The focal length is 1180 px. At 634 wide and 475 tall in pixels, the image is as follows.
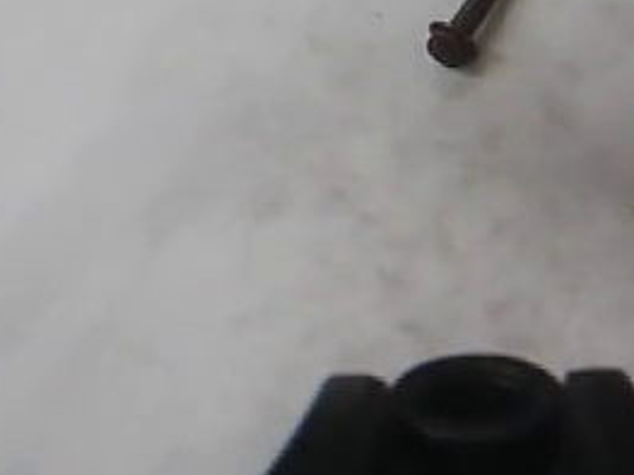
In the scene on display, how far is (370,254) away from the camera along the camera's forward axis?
0.42 m

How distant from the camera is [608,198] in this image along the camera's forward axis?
1.251ft

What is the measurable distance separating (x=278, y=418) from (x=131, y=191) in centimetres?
12.6

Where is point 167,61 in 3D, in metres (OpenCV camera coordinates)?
(-0.063, -0.075, 0.510)

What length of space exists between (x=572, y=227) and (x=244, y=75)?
0.16 meters

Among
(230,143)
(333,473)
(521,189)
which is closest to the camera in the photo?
(333,473)

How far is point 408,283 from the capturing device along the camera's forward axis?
1.335 feet

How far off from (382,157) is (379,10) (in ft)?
0.22

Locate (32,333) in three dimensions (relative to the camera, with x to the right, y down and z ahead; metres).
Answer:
(-0.108, 0.036, 0.483)

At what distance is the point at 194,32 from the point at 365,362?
18.0cm

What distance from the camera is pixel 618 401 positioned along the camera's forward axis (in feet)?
0.35

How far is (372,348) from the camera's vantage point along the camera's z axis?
0.40 metres

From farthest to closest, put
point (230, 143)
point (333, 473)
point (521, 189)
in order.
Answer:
point (230, 143), point (521, 189), point (333, 473)

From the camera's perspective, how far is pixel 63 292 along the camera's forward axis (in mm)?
483

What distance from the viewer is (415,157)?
16.79 inches

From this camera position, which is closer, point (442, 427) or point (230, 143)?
point (442, 427)

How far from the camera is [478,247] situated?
15.70 inches

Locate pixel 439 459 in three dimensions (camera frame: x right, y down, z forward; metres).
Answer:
(0.011, 0.020, 0.110)

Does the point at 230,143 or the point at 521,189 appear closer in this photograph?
the point at 521,189

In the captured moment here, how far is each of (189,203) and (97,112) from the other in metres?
0.07

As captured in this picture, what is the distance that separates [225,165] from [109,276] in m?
0.06

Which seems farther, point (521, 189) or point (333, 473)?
point (521, 189)

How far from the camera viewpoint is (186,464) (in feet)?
1.39
